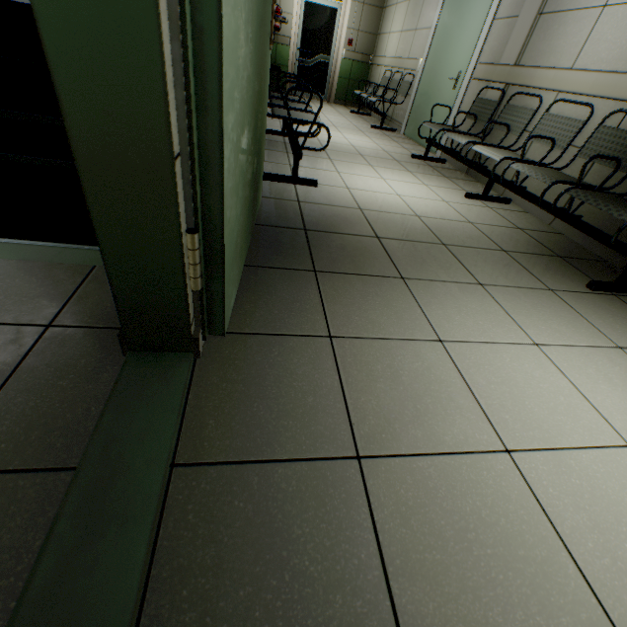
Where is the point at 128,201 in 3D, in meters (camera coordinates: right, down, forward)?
(-0.43, -0.26, 0.74)

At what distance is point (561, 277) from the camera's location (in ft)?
7.01

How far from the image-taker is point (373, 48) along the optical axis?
819 centimetres

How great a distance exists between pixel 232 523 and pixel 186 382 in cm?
42

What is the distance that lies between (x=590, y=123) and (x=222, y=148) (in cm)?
353

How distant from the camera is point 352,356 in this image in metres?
1.22

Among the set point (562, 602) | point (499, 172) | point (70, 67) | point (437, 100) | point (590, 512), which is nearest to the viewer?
point (70, 67)

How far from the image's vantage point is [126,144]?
2.18ft

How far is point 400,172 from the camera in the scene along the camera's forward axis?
3.76m

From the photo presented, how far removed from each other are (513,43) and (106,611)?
17.8ft

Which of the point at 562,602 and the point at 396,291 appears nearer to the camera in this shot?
the point at 562,602

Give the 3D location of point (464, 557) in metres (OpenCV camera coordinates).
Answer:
(0.36, 0.58, 0.76)

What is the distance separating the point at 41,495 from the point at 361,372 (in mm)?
930

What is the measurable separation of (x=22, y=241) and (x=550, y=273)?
9.71 ft

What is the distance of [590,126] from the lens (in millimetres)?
2748

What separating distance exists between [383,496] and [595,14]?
430 cm

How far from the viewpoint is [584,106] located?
282cm

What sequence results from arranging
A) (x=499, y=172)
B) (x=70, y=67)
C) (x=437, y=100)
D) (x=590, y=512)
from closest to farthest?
(x=70, y=67), (x=590, y=512), (x=499, y=172), (x=437, y=100)

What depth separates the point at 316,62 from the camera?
8361mm

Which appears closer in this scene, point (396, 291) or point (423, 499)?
point (423, 499)

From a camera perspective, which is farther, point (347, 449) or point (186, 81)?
point (347, 449)

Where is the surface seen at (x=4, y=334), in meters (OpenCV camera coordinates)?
(-1.01, 0.07, 1.03)

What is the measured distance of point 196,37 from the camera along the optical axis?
2.08ft
